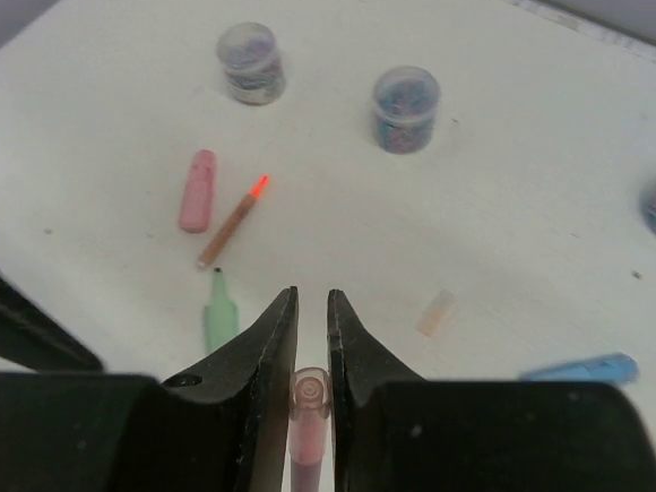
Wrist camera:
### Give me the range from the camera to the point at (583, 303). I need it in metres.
0.351 metres.

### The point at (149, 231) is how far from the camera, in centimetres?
41.6 centimetres.

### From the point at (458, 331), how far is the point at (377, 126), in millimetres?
200 millimetres.

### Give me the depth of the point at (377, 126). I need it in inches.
16.3 inches.

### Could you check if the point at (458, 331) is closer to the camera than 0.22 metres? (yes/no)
No.

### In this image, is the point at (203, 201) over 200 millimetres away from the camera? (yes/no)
Yes.

